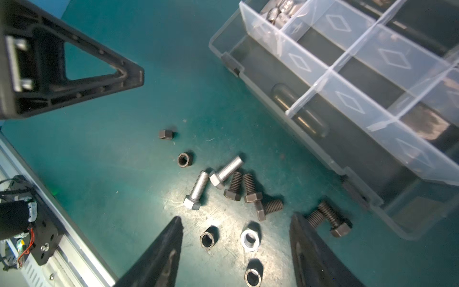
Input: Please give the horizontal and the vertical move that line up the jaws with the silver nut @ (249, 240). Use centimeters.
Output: Translate 2.7 centimetres right and 12.1 centimetres down.
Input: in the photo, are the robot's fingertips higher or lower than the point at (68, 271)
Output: In the photo, the robot's fingertips appear higher than the point at (68, 271).
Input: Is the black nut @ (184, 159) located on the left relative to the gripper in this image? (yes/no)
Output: yes
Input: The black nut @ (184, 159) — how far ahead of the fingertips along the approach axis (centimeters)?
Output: The black nut @ (184, 159): 15.6 centimetres.
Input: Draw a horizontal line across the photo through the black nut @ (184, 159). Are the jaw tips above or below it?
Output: In the photo, the jaw tips are below the black nut @ (184, 159).
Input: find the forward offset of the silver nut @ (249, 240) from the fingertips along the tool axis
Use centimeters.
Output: 7.3 centimetres forward.
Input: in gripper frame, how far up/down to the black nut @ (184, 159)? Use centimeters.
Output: You'd move 5.9 centimetres down.
